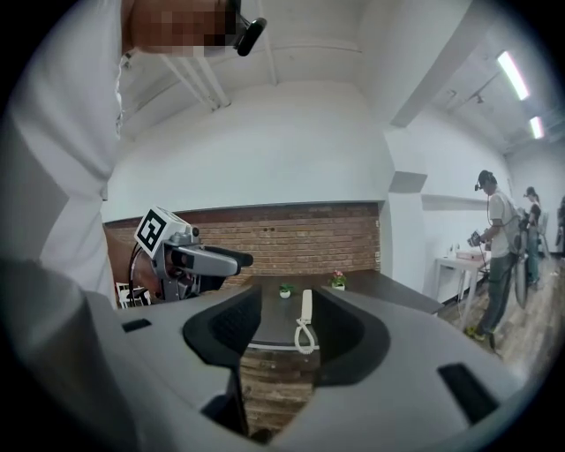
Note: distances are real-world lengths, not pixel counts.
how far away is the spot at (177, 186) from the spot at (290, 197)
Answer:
Around 1.333 meters.
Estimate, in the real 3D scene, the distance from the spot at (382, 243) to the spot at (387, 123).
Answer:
Around 1.168 meters.
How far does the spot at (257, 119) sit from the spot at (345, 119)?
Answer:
It's about 0.956 meters.
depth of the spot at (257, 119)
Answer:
Maybe 1.231 meters.
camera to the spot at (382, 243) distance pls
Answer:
1.126 meters.
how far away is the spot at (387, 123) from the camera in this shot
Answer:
The depth is 0.893 meters.
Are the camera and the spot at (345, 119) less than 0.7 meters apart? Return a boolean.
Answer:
False
